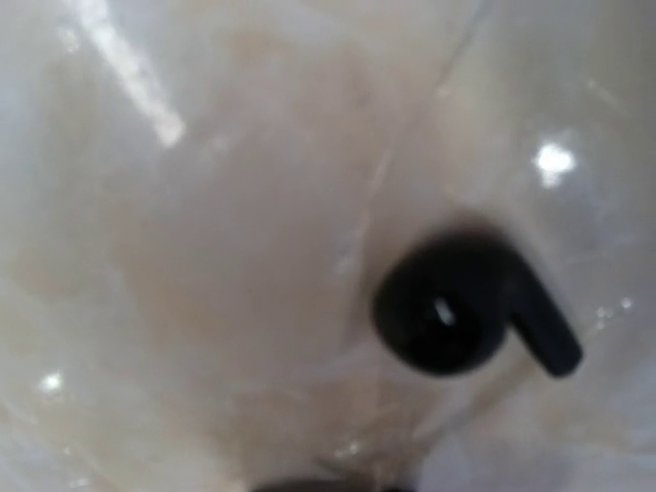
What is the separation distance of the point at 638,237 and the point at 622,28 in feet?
0.09

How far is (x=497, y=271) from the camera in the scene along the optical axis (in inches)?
2.41

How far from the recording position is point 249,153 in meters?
0.06

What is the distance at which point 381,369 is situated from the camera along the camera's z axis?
2.89 inches

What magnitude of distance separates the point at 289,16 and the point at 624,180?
0.04 metres

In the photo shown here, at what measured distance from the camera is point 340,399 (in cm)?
7.7

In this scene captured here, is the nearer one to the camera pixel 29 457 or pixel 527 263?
pixel 527 263

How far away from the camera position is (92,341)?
0.236 feet

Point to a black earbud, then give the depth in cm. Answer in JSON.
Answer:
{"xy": [451, 309], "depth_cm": 6.1}

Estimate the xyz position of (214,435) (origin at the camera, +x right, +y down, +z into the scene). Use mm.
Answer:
(-18, 31, 82)

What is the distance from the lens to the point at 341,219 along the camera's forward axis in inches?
2.40

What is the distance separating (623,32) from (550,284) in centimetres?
3.2

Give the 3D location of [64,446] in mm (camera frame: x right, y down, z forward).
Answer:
(-47, 36, 86)

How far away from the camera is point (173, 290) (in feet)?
0.22

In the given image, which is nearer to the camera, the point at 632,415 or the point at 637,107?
the point at 637,107

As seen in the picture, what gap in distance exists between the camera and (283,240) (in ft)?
0.20

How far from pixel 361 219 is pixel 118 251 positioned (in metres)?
0.03

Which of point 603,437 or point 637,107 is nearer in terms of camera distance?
point 637,107
